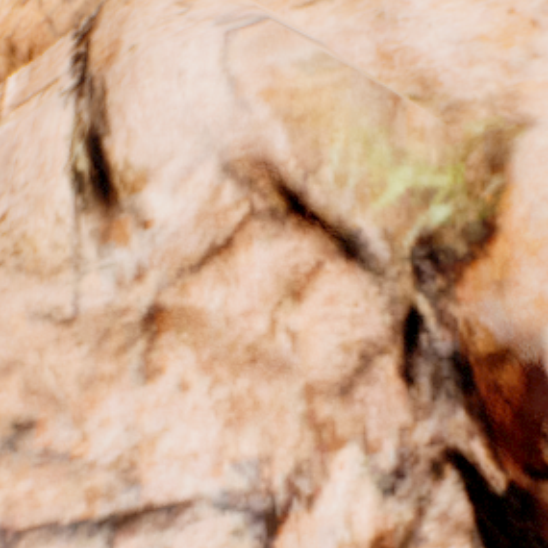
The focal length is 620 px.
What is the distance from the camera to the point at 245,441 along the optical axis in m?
5.02

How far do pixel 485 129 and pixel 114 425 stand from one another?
12.8 feet

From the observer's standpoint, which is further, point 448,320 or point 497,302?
point 448,320

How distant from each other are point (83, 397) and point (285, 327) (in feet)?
6.20

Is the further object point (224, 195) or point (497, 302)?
point (224, 195)

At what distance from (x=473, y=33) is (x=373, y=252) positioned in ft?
7.88

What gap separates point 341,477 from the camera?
193 inches

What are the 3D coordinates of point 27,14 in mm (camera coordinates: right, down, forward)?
(-3176, -3277, 8244)

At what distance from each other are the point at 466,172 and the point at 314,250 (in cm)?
135

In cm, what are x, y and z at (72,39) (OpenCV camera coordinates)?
(-244, -277, 770)

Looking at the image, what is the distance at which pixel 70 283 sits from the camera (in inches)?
206

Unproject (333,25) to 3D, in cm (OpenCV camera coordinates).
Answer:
(62, -256, 680)

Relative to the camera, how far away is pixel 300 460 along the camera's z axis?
16.2 ft

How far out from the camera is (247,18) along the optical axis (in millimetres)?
5612

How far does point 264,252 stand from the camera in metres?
4.93

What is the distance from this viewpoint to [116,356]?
5.18m

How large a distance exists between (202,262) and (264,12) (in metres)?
2.57

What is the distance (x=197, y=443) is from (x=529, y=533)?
2.69 m

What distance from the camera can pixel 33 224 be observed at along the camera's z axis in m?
5.51

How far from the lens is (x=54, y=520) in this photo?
195 inches
